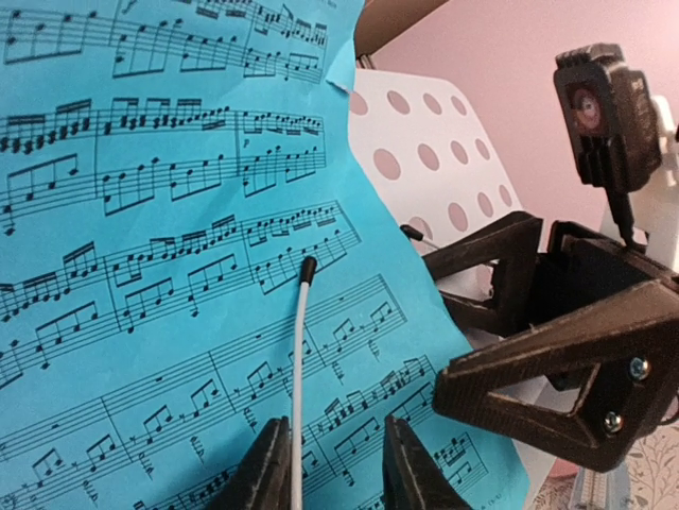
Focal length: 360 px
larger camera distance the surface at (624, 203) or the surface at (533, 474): the surface at (533, 474)
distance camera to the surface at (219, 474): 0.096 meters
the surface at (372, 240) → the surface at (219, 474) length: 0.109 meters
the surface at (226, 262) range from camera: 0.119 meters
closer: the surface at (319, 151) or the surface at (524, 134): the surface at (319, 151)
